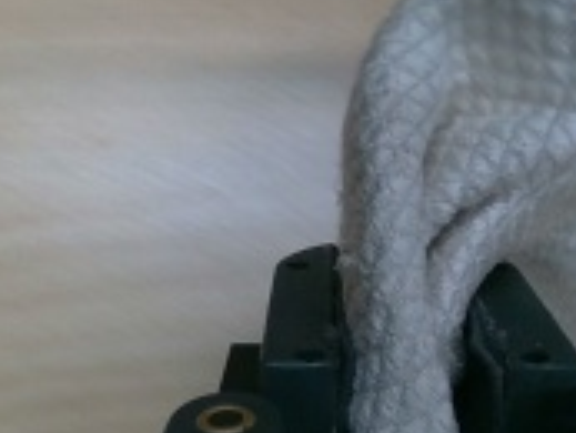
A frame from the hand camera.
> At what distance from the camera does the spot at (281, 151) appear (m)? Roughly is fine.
The spot at (281, 151) sits about 0.14 metres away.
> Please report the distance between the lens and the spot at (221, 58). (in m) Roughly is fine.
Approximately 0.14 metres.
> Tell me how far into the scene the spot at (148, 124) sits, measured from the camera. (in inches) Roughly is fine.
About 5 inches from the camera.
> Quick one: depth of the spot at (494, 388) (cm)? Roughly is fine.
Close to 7 centimetres.
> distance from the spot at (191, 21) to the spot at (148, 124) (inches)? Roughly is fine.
About 1 inch, straight-line.
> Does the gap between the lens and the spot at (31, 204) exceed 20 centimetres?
No
